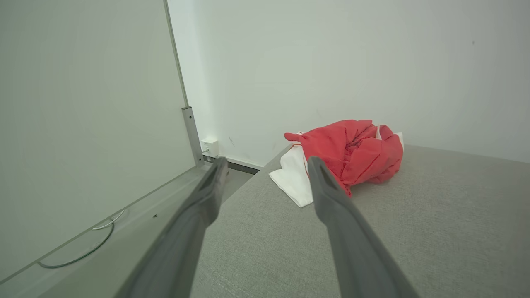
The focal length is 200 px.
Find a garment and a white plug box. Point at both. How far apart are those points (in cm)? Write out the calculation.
Garment: at (357, 147), depth ≈ 32.4 cm
White plug box: at (208, 143), depth ≈ 108.6 cm
Gap in the image plane ≈ 46.7 cm
Depth gap = 108.6 - 32.4 = 76.2 cm
Straight-line distance = √(gap in the image plane² + depth gap²) = √(46.7² + 76.2²) = 89.4 cm
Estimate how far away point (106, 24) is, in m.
0.616
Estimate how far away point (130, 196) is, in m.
0.773
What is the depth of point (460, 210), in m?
0.273
